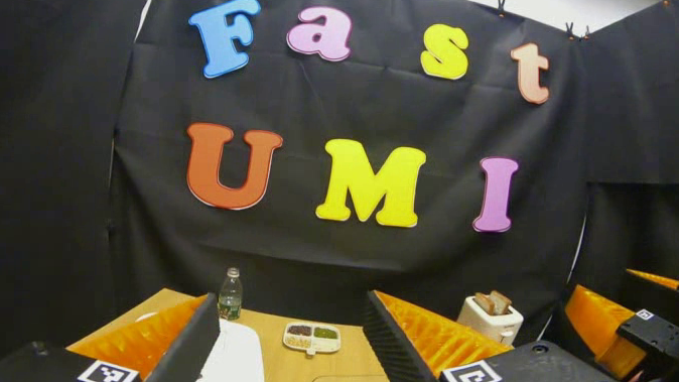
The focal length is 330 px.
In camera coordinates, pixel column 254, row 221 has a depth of 982 mm.
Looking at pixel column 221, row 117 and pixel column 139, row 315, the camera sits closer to pixel column 139, row 315.
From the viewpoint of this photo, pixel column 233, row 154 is 971 mm away.
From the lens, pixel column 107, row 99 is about 797 mm away.
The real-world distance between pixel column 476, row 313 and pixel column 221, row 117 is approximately 1008 mm.
